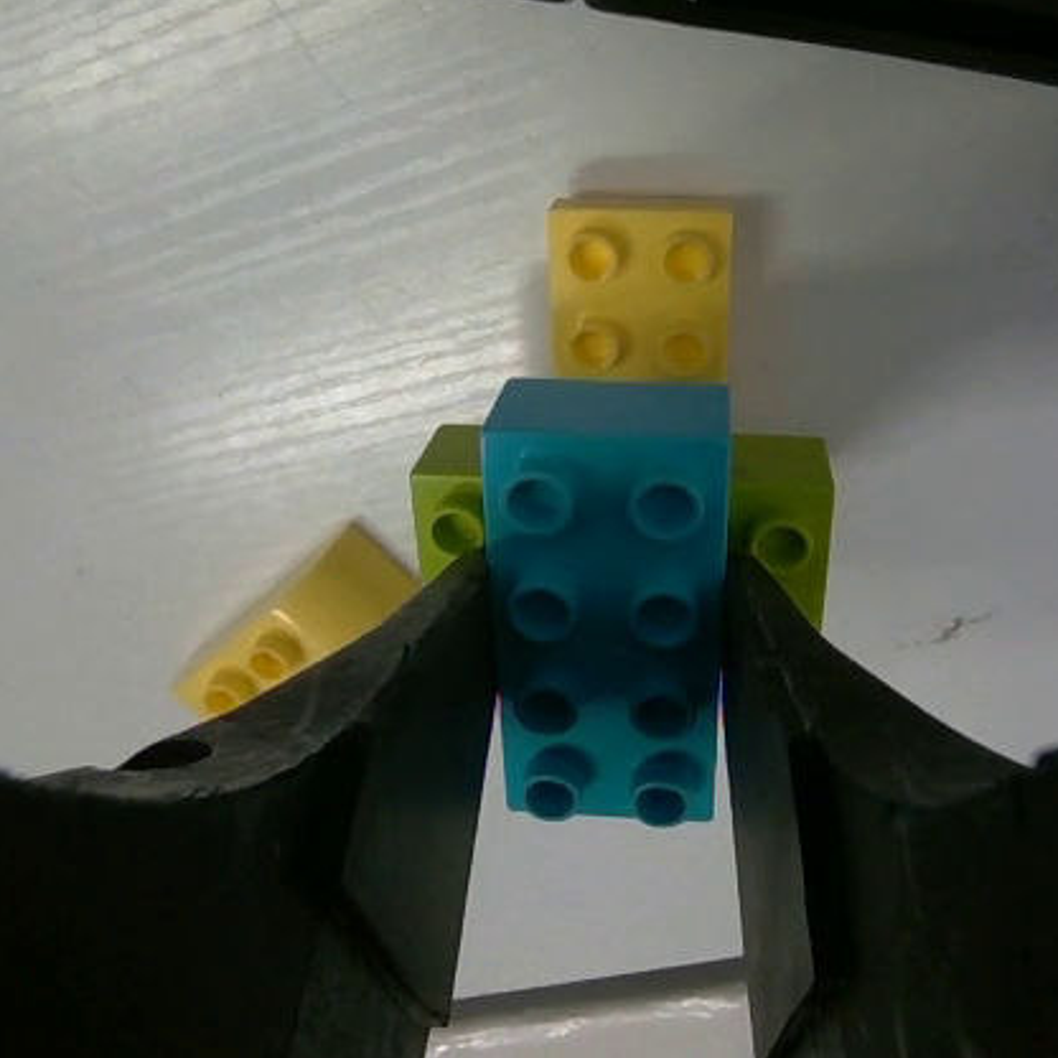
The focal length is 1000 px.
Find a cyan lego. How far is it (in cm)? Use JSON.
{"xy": [606, 471], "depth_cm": 13.0}
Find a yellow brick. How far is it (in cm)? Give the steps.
Location: (639, 268)
Edges: (553, 288), (728, 288)
Apparent size = 728 - 553 = 175 px
True size ~ 3.1 cm
Distance from the camera = focal length * true size / apparent size = 1000 * 3.1 / 175 = 17.7 cm
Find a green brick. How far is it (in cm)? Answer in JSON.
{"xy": [448, 489], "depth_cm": 14.8}
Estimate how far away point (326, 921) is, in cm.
7.0
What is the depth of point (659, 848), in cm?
25.0
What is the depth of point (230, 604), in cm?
22.7
